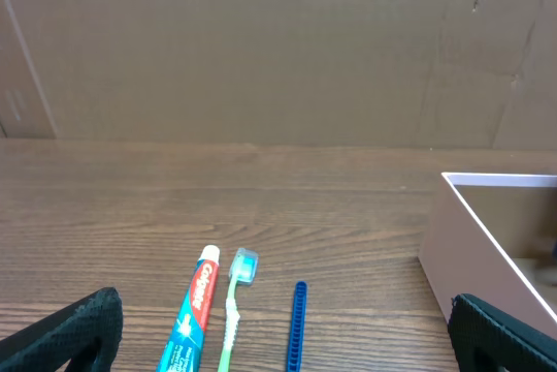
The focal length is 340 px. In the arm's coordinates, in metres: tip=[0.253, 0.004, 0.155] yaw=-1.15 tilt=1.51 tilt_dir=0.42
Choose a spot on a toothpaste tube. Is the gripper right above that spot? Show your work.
Toothpaste tube: at (181, 357)
Spot straight below the gripper: below the picture
Offset right in the picture: about -0.072 m
Offset up in the picture: about 0.084 m
Picture right, in the arm's axes = (cos(yaw), sin(yaw)) = (cos(-1.15), sin(-1.15)) = (0.408, -0.913)
Picture up, in the arm's axes = (-sin(yaw), cos(yaw)) = (0.913, 0.408)
Move = offset right * picture right + offset up * picture up = -0.072 * (0.408, -0.913) + 0.084 * (0.913, 0.408) = (0.047, 0.100) m
Target = tip + move = (0.253, 0.004) + (0.047, 0.100) = (0.300, 0.104) m
Length of the move = sqrt(0.047^2 + 0.100^2) = 0.110 m
Lined up (within 0.02 m)? 0.110 >= 0.02, so no
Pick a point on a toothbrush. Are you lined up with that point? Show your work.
Toothbrush: at (244, 261)
Spot straight below the gripper: below the picture
Offset right in the picture: about -0.037 m
Offset up in the picture: about 0.187 m
Picture right, in the arm's axes = (cos(yaw), sin(yaw)) = (cos(-1.15), sin(-1.15)) = (0.408, -0.913)
Picture up, in the arm's axes = (-sin(yaw), cos(yaw)) = (0.913, 0.408)
Move = offset right * picture right + offset up * picture up = -0.037 * (0.408, -0.913) + 0.187 * (0.913, 0.408) = (0.156, 0.110) m
Target = tip + move = (0.253, 0.004) + (0.156, 0.110) = (0.409, 0.114) m
Length of the move = sqrt(0.156^2 + 0.110^2) = 0.191 m
Lined up (within 0.02 m)? 0.191 >= 0.02, so no
